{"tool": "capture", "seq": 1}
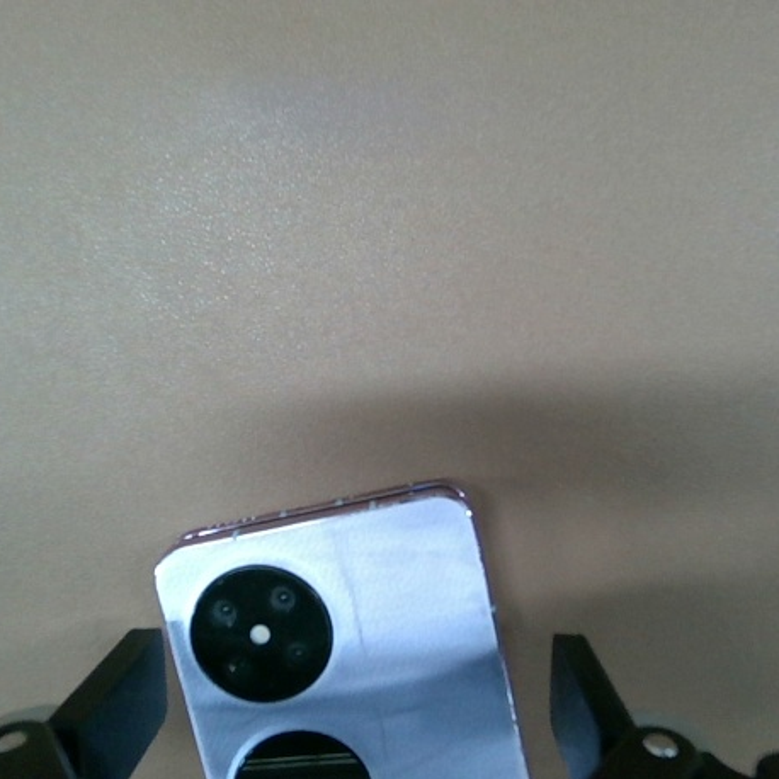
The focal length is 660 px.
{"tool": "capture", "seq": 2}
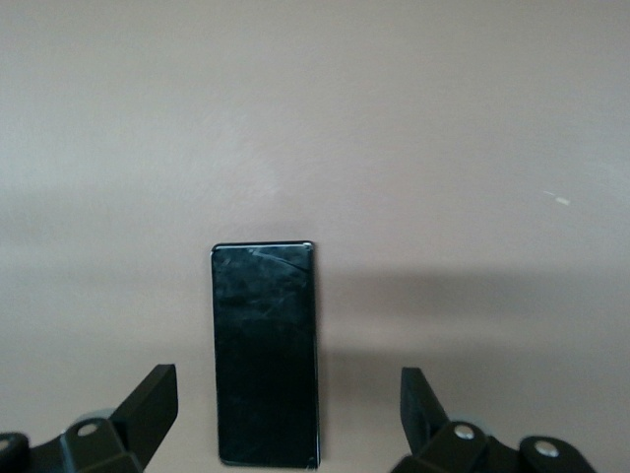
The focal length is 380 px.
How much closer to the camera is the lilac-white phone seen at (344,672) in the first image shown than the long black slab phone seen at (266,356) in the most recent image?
4.3 inches

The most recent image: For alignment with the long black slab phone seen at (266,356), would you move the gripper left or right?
Left

